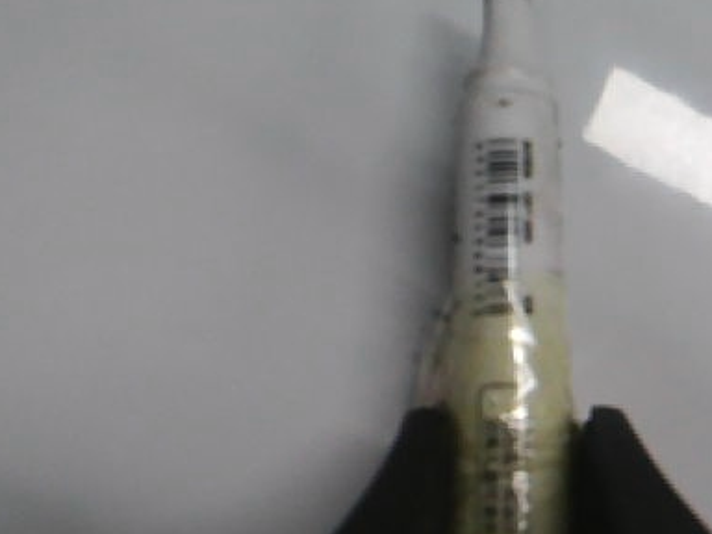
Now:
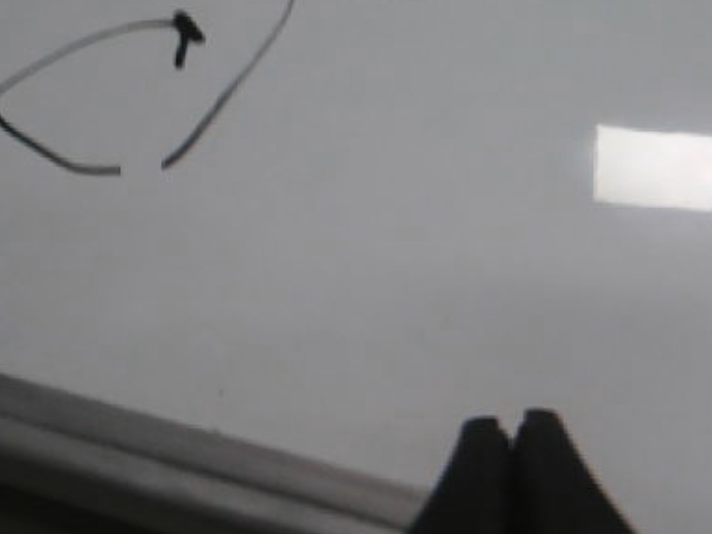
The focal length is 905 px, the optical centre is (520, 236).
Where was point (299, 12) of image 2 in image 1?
out of view
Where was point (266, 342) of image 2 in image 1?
out of view
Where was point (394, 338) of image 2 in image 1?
out of view
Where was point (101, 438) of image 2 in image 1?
out of view
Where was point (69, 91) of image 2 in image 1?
out of view
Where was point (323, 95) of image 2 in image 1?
out of view
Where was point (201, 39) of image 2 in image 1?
out of view
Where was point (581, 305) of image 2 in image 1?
out of view
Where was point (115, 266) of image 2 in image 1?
out of view
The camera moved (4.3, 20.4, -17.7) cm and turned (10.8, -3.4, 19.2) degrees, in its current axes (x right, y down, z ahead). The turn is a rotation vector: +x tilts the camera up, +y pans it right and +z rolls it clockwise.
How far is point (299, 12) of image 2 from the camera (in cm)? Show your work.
Match in image 1: out of view, so can't triangulate
Estimated depth ≈ 29.0 cm
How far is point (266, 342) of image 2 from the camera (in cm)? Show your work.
Match in image 1: out of view, so can't triangulate
Estimated depth ≈ 25.1 cm
